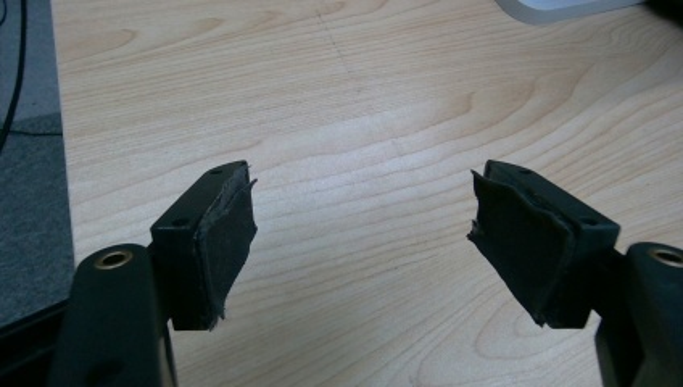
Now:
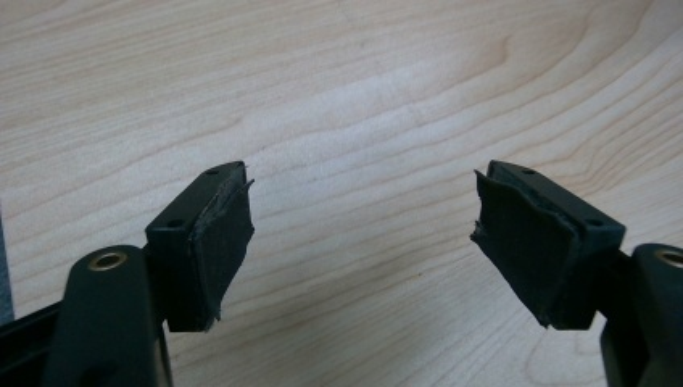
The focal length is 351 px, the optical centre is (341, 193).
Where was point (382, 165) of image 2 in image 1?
[370, 183]
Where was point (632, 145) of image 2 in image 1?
[564, 181]
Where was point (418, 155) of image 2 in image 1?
[398, 178]
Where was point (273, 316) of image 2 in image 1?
[279, 292]
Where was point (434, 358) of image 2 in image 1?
[404, 332]
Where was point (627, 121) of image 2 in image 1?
[561, 162]
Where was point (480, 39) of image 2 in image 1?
[451, 93]
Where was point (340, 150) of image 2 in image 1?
[338, 170]
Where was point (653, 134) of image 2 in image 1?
[580, 174]
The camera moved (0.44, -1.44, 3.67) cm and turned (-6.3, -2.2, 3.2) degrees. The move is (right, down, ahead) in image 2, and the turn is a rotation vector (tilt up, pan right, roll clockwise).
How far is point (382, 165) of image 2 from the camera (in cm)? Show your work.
Same point in image 1: (370, 183)
Lens distortion: small
Corrected for the turn = (370, 183) rotated by (6.3, 2.2, -3.2) degrees = (382, 142)
Disparity in y = 142 - 165 = -23 px
Pixels from centre = 142 - 193 = -51 px
Depth = (focal length * move down - pixels from centre * move ahead) / disparity = (351 * (-1.44) - (-51) * 3.67) / (-23) = (-505.44 - (-187.17)) / (-23) = -318.27 / (-23) = 13.8 cm
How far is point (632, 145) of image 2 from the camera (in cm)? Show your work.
Same point in image 1: (564, 181)
Lens distortion: small
Corrected for the turn = (564, 181) rotated by (6.3, 2.2, -3.2) degrees = (584, 128)
Disparity in x = 584 - 632 = -48 px
Pixels from centre = 584 - 341 = 243 px
Depth = (focal length * move right - pixels from centre * move ahead) / disparity = (351 * 0.44 - 243 * 3.67) / (-48) = (154.44 - 891.81) / (-48) = -737.37 / (-48) = 15.4 cm
